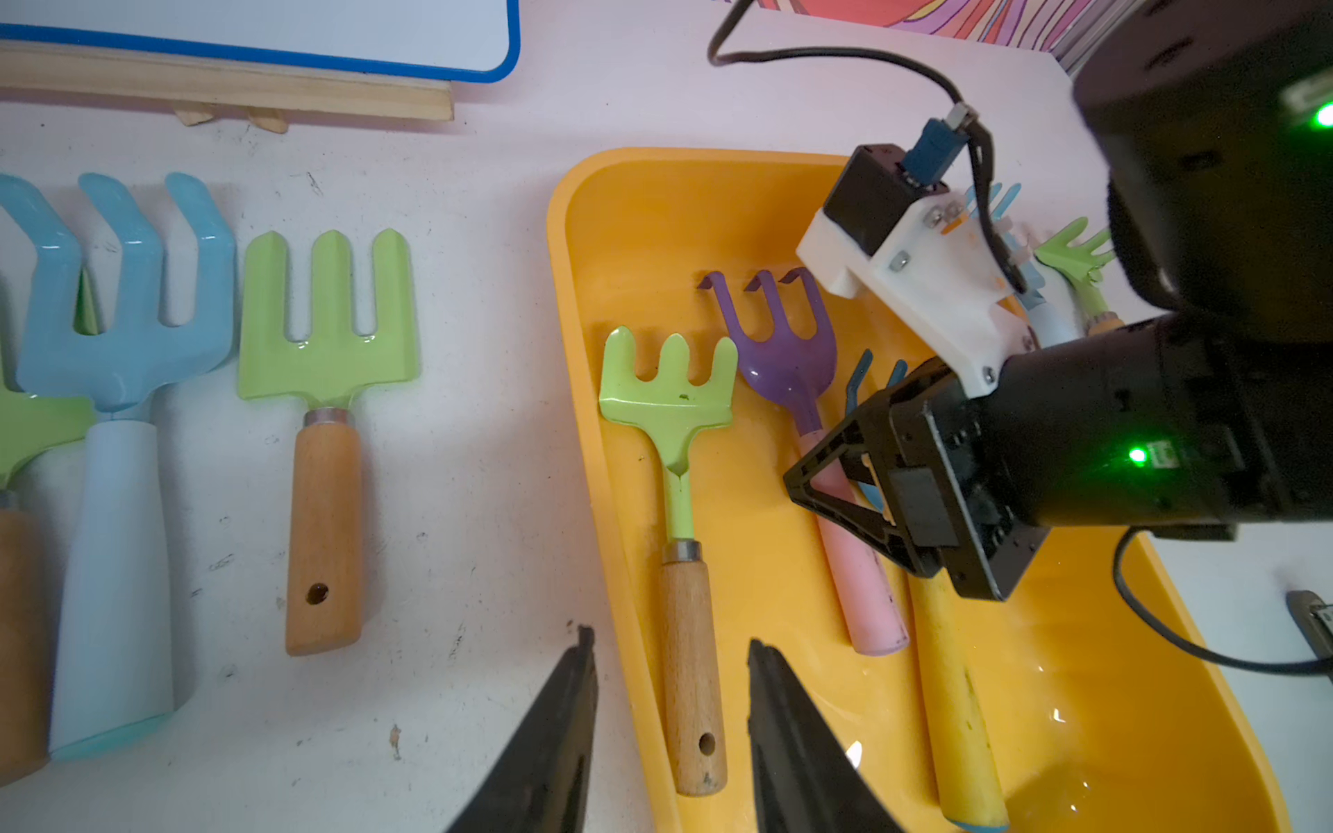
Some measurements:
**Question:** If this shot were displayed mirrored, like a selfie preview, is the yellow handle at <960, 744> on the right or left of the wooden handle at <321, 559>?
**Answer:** left

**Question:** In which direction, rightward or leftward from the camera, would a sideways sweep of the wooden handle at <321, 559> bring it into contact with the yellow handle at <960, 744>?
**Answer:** rightward

